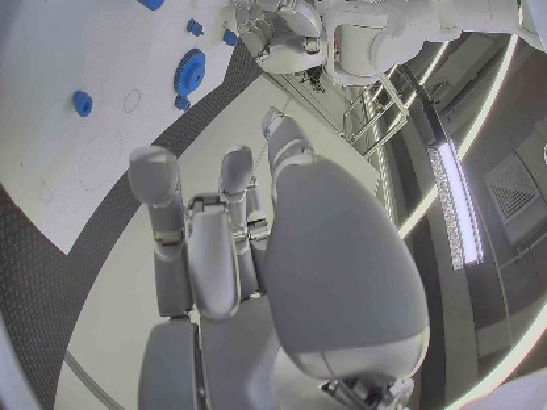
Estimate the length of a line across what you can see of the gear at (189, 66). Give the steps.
Real size: about 5.3 cm
Edge pixels: (189, 50), (189, 93)
Size in pixels = 93 - 50 = 43 px
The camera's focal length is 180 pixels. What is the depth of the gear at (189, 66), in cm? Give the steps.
Depth = focal length * real size / size in pixels = 180 * 5.3 / 43 = 22.2 cm
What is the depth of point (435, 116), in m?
0.55
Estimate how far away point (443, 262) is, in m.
1.75
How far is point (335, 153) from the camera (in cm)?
123.6
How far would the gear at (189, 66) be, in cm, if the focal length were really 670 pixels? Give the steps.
Depth = focal length * real size / size in pixels = 670 * 5.3 / 43 = 82.6 cm
